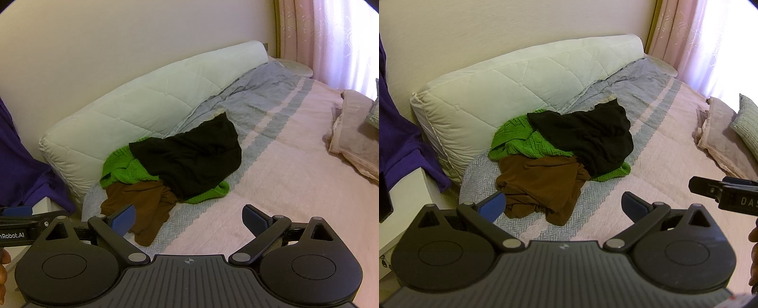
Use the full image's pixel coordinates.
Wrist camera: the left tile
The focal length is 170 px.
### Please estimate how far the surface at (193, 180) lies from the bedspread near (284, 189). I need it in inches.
About 11 inches.

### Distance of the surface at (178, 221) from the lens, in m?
About 0.47 meters.

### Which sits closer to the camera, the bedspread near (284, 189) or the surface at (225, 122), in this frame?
The bedspread near (284, 189).

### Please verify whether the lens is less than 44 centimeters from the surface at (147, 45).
No.

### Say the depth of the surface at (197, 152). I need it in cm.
About 59 centimeters.

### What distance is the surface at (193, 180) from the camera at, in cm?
About 53 centimeters.

